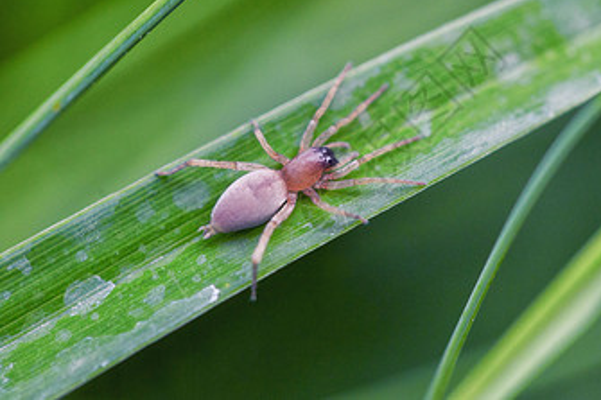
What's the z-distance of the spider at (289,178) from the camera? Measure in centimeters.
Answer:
4.6
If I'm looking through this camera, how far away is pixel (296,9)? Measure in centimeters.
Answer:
5.3
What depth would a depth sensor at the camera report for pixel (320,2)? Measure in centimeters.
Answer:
5.3
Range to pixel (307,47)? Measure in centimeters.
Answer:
5.2
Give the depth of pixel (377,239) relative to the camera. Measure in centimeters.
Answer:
5.2
